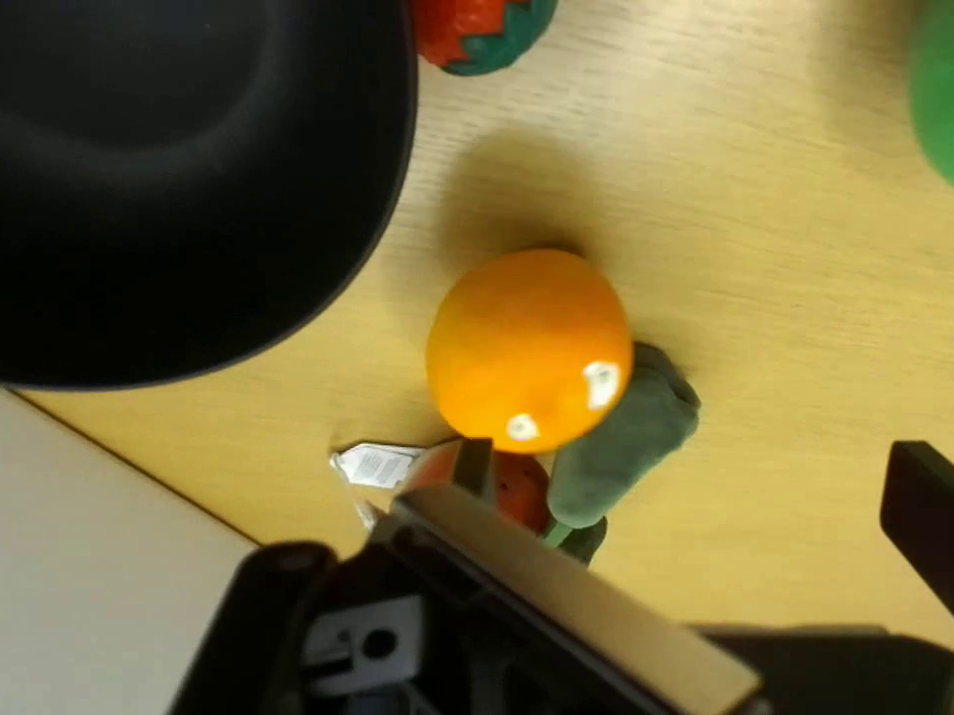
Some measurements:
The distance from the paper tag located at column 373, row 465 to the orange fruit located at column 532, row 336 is 18.2 cm.
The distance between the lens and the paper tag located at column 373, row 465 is 37.9 cm.
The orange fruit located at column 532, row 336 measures 7.2 cm across.
